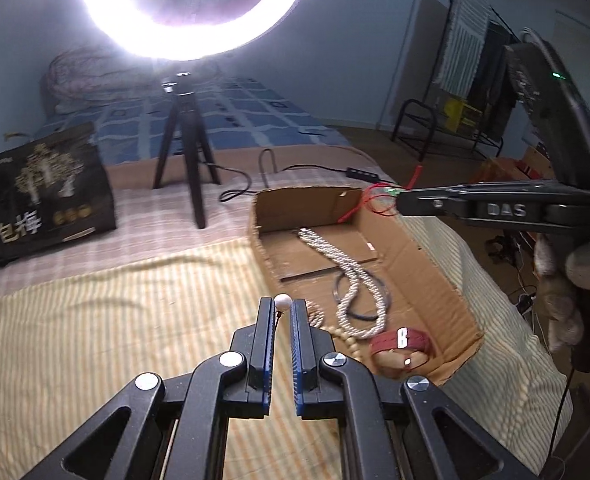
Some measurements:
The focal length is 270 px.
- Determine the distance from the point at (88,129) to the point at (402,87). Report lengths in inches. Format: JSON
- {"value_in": 90.3}
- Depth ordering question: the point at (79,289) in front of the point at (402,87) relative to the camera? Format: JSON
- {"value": true}
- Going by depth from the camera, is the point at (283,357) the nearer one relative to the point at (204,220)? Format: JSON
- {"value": true}
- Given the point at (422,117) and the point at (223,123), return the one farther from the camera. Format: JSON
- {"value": "point at (422,117)"}
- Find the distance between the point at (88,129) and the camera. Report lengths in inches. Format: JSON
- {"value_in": 8.7}
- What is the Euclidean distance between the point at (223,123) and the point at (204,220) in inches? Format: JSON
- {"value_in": 18.1}
